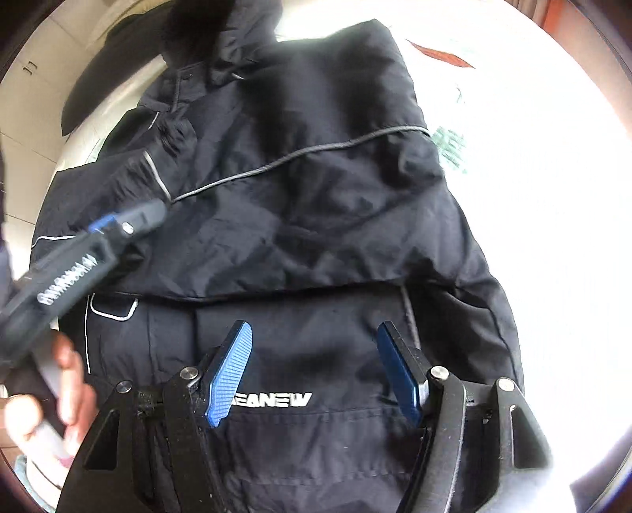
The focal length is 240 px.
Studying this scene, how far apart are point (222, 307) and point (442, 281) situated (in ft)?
0.43

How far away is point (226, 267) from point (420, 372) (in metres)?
0.11

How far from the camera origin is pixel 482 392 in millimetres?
60

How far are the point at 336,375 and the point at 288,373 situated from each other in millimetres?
26

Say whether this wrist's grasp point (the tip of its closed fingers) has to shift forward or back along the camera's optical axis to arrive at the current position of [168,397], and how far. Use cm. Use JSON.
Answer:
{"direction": "back", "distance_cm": 7.4}

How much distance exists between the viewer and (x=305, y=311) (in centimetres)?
13.4

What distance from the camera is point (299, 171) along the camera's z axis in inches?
5.39

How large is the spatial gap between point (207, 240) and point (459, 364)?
169 mm

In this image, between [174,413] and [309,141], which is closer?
[174,413]

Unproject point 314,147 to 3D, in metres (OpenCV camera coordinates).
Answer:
(0.000, -0.069, 0.134)

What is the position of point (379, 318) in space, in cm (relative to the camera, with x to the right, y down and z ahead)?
(3.6, 3.1, 12.7)

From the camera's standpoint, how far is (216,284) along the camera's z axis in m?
0.13

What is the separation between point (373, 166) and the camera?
5.09 inches

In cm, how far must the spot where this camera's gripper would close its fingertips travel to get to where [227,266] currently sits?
6.1

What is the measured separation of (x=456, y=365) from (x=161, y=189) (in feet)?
0.76

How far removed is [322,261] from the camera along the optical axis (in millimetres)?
124

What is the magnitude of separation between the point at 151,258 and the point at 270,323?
3.41 inches

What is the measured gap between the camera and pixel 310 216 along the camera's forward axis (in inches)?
5.20

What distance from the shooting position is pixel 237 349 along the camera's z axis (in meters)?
0.09

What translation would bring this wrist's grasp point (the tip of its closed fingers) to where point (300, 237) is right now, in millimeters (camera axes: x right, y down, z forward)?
(-9, -50, 2)

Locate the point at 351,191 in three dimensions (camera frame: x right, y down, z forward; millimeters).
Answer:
(20, -38, 128)

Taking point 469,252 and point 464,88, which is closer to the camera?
point 469,252

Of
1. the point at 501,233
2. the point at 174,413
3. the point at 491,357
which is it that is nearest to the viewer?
the point at 174,413

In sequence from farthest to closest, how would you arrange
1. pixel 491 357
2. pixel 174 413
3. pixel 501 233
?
pixel 501 233, pixel 491 357, pixel 174 413

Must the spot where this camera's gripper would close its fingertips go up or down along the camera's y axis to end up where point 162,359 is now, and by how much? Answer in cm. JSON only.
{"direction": "down", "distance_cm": 3.3}

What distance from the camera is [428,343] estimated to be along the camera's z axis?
125mm
